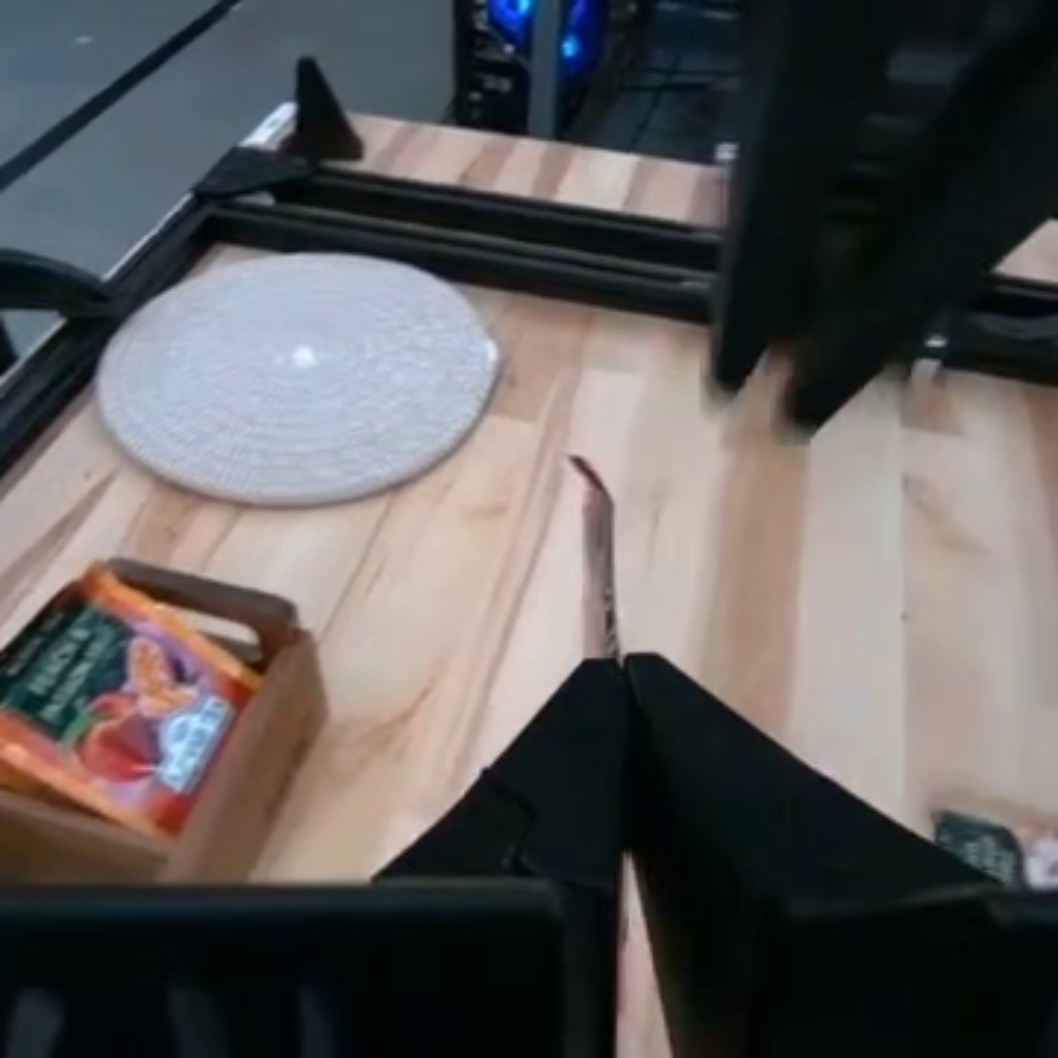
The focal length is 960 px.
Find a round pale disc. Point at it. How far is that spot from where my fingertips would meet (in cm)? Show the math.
Where the fingertips would meet: pixel (629, 705), depth ≈ 11.0 cm
Round pale disc: pixel (301, 371), depth ≈ 47.9 cm
Ahead = object depth − fingertip depth = 47.9 − 11.0 = 36.9 cm
Right of the fingertips ≈ -13.0 cm
Down from the fingertips ≈ -10.3 cm
Distance = √(ahead² + right² + down²) = √(36.9² + (-13.0)² + (-10.3)²) = 40.5 cm
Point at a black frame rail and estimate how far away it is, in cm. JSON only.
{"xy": [480, 239], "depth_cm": 55.6}
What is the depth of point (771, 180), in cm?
11.4
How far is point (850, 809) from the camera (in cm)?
6.9
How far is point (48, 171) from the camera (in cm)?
235.8
